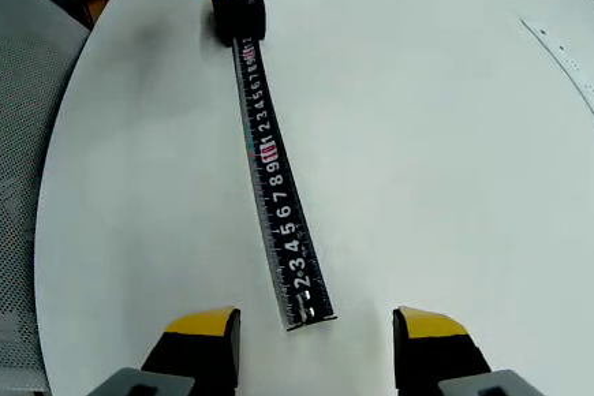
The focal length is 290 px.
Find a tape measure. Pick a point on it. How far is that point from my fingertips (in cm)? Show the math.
Where the fingertips would meet: at (318, 307), depth ≈ 12.5 cm
Tape measure: at (299, 284), depth ≈ 13.7 cm
Forward = object depth - fingertip depth = 13.7 - 12.5 = 1.2 cm
Right of the fingertips ≈ -0.9 cm
Down from the fingertips ≈ -0.7 cm
Distance = √(forward² + right² + down²) = √(1.2² + (-0.9)² + (-0.7)²) = 1.7 cm
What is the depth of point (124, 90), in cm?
22.3
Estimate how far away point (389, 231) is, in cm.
16.6
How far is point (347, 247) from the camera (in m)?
0.162
